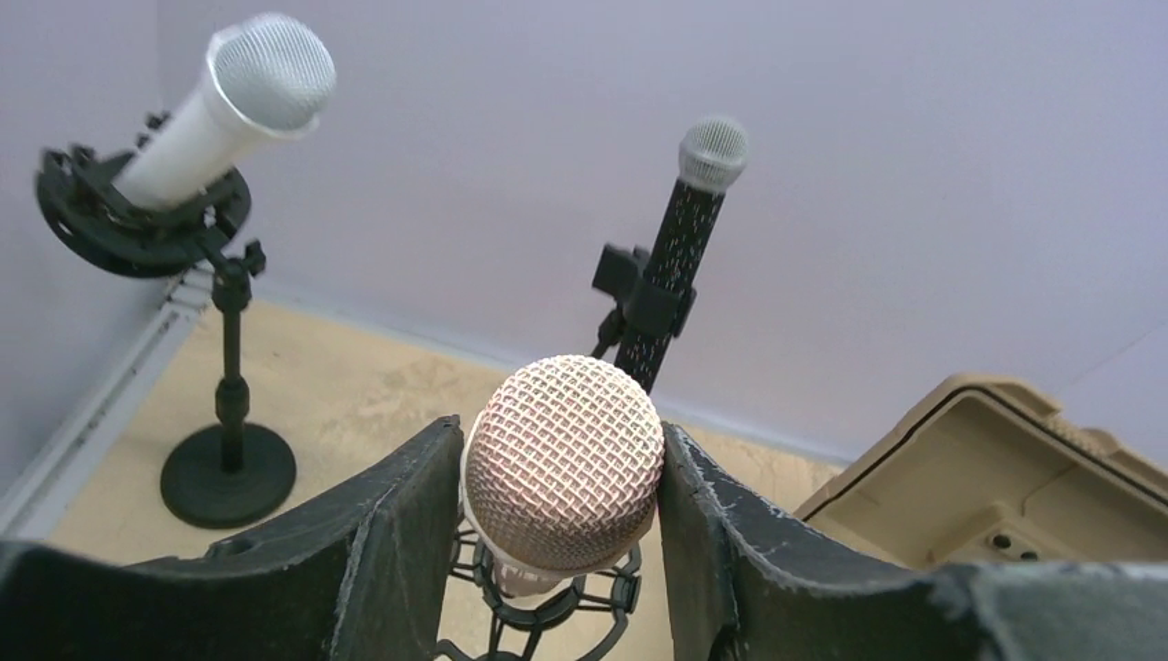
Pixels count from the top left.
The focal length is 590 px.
What's the straight distance from the disc stand at x=229, y=471 over to the white microphone at x=565, y=439 (inches)? Answer in a sentence.

The white microphone at x=565, y=439 lies at a distance from the disc stand at x=229, y=471 of about 21.6 inches.

Figure out whether the black microphone at x=646, y=278 or the disc stand at x=229, y=471 is nearer the camera. Answer in a sentence.

Weighing the disc stand at x=229, y=471 against the black microphone at x=646, y=278 for camera distance, the nearer is the black microphone.

Width of the white microphone at x=565, y=439 please. [inches] Answer in a sentence.

For the white microphone at x=565, y=439, the width is 1.8 inches.

